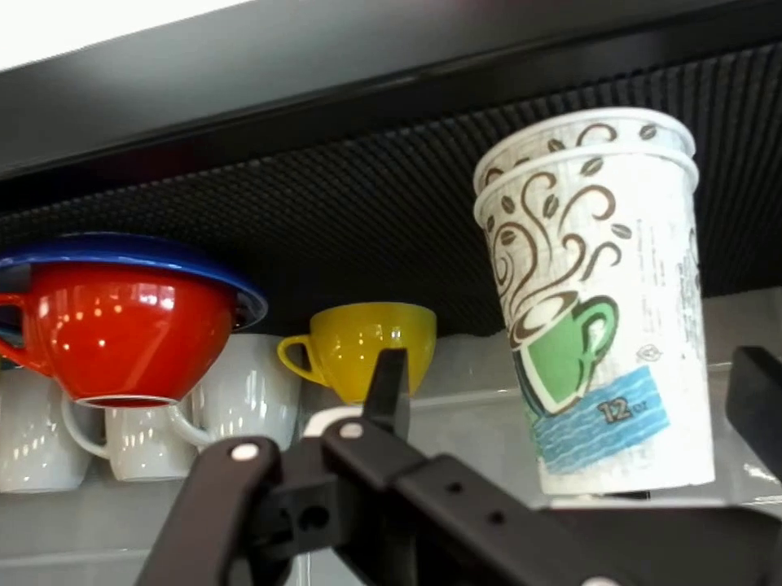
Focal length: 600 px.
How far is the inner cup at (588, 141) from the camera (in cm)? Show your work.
True size ~ 7.4 cm
Edge pixels: (479, 161), (684, 125)
Size in pixels = sqrt((684 - 479)**2 + (161 - 125)**2) = 208 px
Depth = focal length * true size / size in pixels = 600 * 7.4 / 208 = 21.3 cm
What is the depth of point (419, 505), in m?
0.087
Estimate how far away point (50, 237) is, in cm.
26.0
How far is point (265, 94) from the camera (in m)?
0.190
